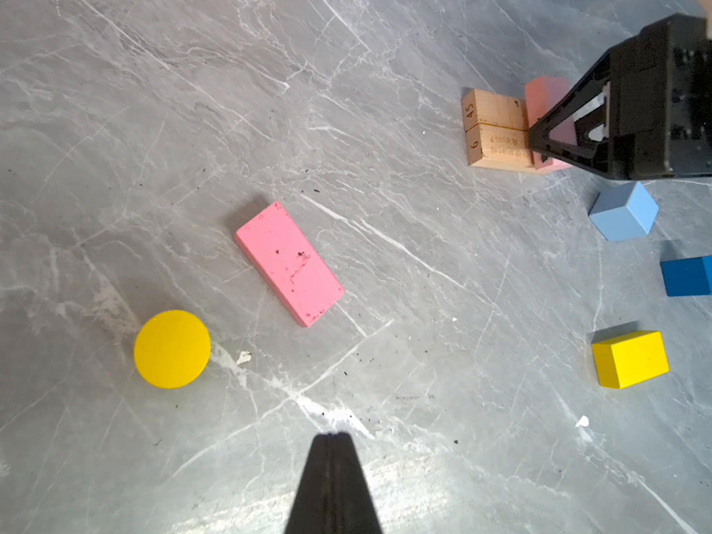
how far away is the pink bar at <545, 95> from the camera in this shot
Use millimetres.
Approximately 267 mm
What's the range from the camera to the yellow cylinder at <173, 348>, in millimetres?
Approximately 151 mm
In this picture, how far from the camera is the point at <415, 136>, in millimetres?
Approximately 255 mm
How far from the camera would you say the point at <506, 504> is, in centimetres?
Approximately 24.7 cm
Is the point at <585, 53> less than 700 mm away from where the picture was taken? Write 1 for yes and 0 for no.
1
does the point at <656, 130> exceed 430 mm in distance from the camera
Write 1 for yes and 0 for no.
0
